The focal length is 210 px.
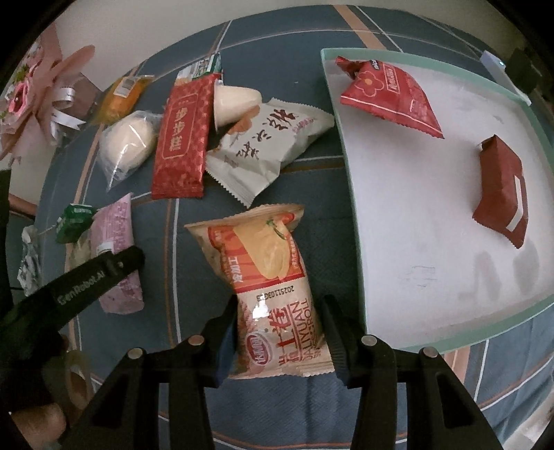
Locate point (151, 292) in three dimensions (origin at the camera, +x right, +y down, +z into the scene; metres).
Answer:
(-0.108, 0.041, 0.151)

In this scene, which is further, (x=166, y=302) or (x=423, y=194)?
(x=166, y=302)

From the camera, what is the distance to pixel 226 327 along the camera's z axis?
0.085m

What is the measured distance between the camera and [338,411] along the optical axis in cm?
10.7

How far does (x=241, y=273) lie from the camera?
9.5cm

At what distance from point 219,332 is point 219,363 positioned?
0.053 ft

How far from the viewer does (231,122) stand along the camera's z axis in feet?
0.474

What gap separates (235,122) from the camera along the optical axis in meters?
0.145

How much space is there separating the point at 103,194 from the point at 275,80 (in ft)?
0.780

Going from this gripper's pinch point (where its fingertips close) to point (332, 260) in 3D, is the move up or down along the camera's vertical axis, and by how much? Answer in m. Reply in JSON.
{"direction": "up", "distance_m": 0.026}

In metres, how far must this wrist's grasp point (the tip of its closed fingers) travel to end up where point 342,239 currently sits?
0.054

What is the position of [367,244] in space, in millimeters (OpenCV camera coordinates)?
(53, 1, 123)

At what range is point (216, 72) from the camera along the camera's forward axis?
0.163m

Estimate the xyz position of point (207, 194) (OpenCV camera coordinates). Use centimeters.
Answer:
(-5.6, -3.7, 15.4)

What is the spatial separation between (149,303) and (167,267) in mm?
38

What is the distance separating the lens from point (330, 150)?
5.52 inches

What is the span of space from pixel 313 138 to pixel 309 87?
71 millimetres

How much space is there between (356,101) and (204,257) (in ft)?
0.481

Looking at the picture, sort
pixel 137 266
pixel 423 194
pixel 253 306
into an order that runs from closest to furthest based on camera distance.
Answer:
pixel 253 306 < pixel 423 194 < pixel 137 266

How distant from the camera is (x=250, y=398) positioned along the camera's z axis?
0.121m

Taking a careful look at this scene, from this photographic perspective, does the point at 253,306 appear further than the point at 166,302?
No

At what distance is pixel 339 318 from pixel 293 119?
0.414 feet

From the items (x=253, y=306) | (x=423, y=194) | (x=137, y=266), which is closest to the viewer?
(x=253, y=306)

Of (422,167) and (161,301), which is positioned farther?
(161,301)

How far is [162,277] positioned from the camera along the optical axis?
0.151 meters

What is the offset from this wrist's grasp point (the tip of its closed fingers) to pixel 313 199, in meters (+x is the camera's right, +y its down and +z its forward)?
(0.020, -0.065, 0.008)

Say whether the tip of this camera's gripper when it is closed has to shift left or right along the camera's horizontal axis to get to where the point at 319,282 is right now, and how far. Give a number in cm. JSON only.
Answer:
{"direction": "right", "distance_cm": 2.2}
